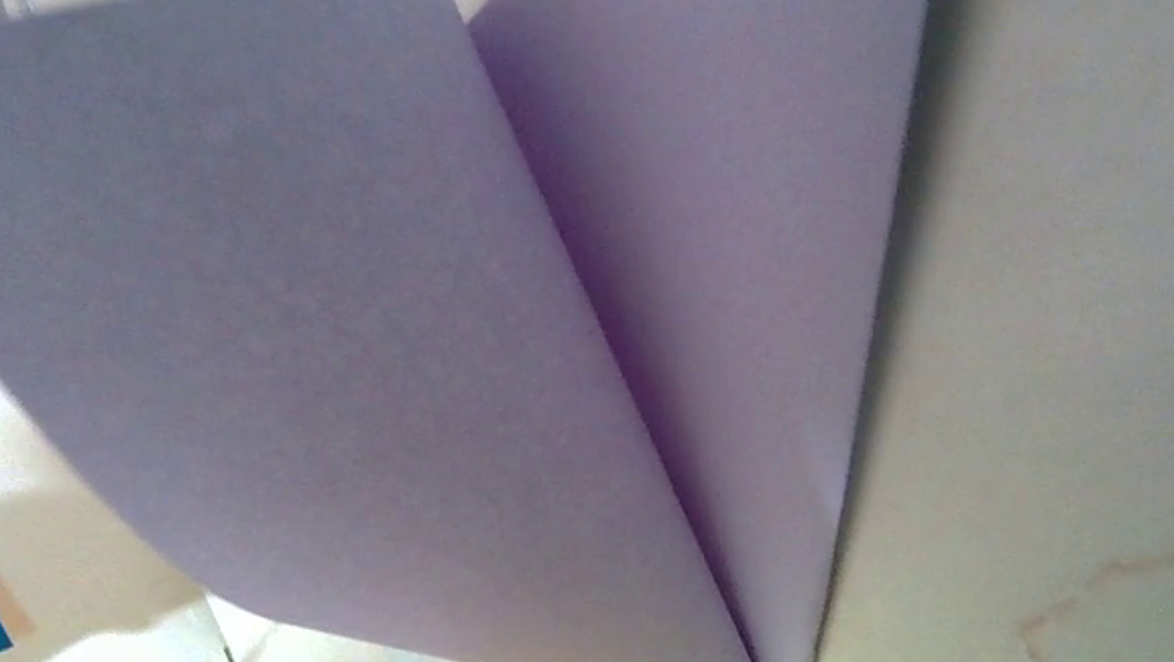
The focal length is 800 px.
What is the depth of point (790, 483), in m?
0.064
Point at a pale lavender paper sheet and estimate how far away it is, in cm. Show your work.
Pixel: (289, 310)
Edge pixels: (108, 498), (579, 285)
Span in the image = √((579 − 108)² + (498 − 285)²) = 517 px
Physical span ≈ 4.3 cm
Distance = focal length × physical span / span in the image = 800 × 4.3 / 517 = 6.7 cm
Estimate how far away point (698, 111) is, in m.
0.057
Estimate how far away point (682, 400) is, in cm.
7.0
